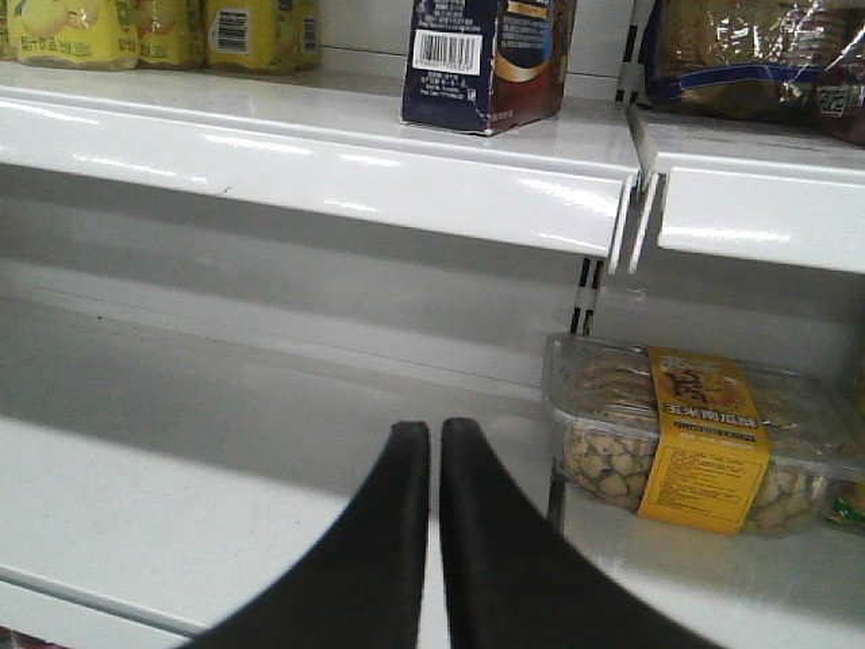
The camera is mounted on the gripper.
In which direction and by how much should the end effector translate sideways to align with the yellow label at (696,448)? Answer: Right 0.187 m.
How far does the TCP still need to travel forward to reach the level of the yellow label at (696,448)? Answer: 0.295 m.
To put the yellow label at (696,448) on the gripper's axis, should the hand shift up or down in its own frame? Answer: Down.
